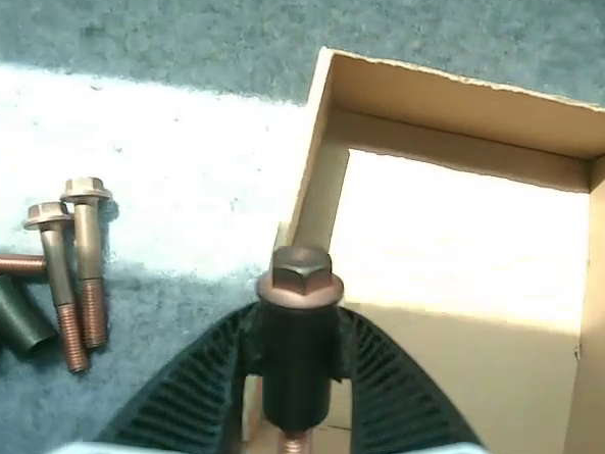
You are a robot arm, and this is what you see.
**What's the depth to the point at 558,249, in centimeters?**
21.9 centimeters

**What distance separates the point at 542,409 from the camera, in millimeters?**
206 millimeters

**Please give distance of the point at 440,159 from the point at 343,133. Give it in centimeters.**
5.0 centimeters

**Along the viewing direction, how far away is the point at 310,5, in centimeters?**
24.3 centimeters

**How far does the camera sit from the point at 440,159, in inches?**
8.9 inches

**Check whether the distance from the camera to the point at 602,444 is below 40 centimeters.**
yes

